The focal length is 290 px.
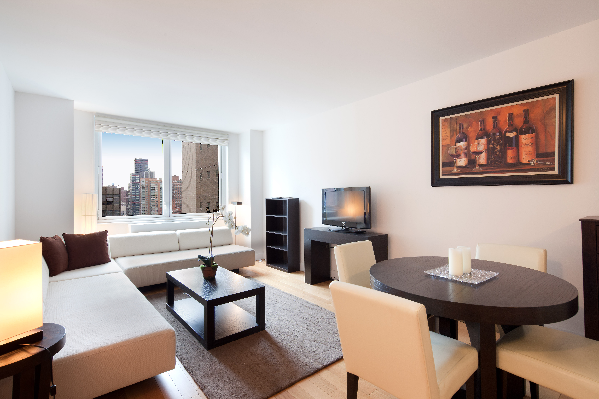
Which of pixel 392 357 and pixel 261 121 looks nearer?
pixel 392 357

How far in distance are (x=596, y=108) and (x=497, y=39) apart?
91 cm

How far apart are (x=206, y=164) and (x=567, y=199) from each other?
211 inches

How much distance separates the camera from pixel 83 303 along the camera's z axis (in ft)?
7.55

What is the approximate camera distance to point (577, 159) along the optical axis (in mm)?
2275

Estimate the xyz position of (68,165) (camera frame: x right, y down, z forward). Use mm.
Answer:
(-3049, -447, 3828)

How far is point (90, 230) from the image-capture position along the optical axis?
4.08m

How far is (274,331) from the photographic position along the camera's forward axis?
2.65 m

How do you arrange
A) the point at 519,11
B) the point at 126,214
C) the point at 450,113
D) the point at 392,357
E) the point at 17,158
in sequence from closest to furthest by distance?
1. the point at 392,357
2. the point at 519,11
3. the point at 450,113
4. the point at 17,158
5. the point at 126,214

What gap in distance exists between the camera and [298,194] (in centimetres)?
494

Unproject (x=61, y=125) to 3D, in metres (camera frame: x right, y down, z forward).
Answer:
(-3.12, -0.97, 3.80)

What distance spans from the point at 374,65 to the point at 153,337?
296 cm

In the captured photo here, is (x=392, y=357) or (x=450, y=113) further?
(x=450, y=113)

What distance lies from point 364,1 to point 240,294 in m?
2.43

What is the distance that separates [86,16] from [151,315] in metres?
2.20

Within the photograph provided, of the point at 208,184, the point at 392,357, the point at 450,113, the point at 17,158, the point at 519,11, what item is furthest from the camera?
the point at 208,184

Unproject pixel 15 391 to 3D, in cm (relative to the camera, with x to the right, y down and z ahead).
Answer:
(-111, 75, 113)

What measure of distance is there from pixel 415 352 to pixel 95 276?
3.28 metres

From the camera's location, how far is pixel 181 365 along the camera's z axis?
216 centimetres

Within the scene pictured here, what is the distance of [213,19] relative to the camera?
2129 millimetres

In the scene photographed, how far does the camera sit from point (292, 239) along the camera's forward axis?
4.80 meters

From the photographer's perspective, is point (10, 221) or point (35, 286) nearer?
point (35, 286)

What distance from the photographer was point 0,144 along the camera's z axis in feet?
8.94
